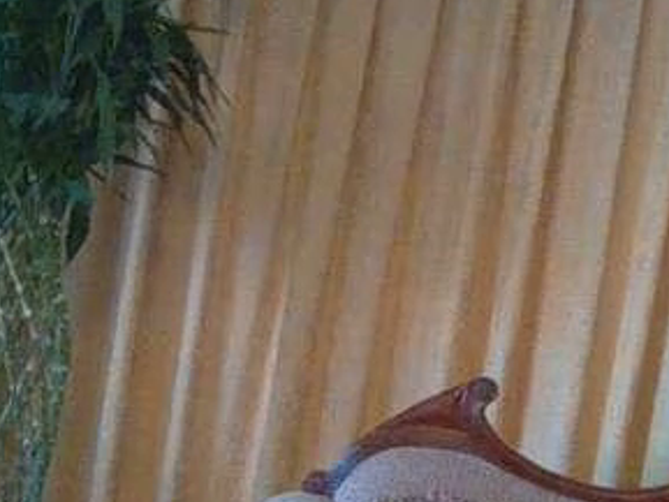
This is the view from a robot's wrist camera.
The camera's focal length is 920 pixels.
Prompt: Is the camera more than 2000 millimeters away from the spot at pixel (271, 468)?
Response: yes

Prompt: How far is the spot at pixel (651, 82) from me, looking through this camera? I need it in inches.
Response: about 95.2 inches

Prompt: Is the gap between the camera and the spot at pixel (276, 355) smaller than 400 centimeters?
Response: yes

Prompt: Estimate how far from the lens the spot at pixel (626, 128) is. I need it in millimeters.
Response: about 2419 millimeters

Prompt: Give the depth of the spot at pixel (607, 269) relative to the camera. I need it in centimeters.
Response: about 240.6 centimeters

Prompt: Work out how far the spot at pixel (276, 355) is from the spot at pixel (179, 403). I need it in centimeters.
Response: about 30.5 centimeters

